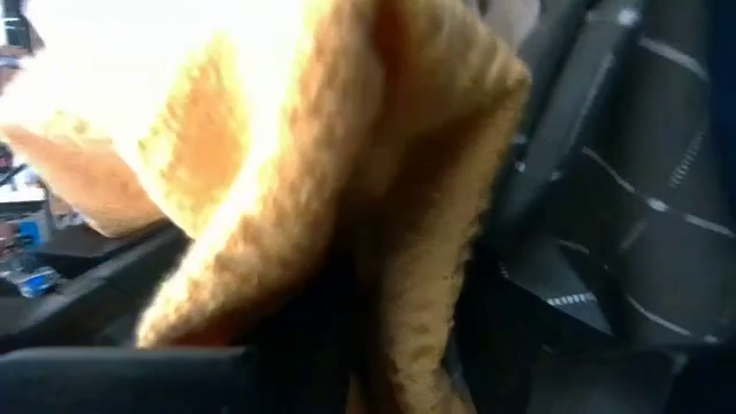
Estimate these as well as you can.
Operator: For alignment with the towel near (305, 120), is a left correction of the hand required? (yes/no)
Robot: yes
